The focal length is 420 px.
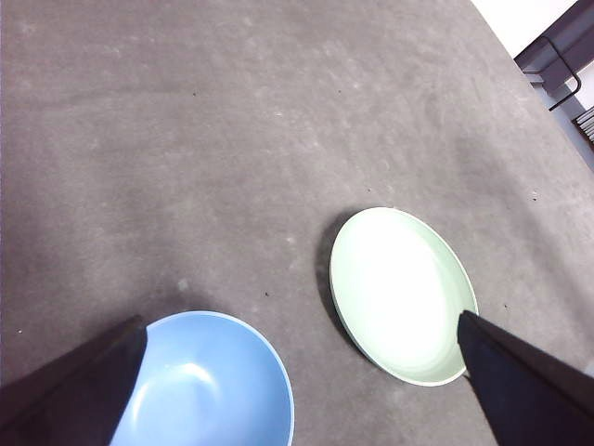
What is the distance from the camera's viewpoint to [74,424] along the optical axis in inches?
3.55

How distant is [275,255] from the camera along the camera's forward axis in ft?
1.40

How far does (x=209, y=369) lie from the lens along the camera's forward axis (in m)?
0.34

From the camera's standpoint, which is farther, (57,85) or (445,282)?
(445,282)

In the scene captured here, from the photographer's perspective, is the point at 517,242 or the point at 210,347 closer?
the point at 210,347

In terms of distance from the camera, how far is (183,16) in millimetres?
527

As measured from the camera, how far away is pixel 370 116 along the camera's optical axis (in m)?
0.61

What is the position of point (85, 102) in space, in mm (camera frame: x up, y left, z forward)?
(117, 210, 409)

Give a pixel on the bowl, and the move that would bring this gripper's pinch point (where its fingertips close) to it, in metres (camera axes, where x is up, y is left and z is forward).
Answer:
(209, 381), offset (-0.098, 0.078, 0.219)

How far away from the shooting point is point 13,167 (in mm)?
349

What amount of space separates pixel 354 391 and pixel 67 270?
271mm

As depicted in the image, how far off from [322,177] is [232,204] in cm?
13.0

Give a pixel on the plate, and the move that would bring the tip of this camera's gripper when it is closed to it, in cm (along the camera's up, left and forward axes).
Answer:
[401, 293], offset (-5.0, -11.1, 36.1)

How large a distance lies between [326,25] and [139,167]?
419 millimetres

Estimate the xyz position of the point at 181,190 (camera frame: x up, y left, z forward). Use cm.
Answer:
(3.3, 12.0, 41.2)

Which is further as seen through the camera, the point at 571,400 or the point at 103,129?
the point at 103,129

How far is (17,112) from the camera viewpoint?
0.37 m

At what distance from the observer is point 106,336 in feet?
0.35

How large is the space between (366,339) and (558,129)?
0.76 meters
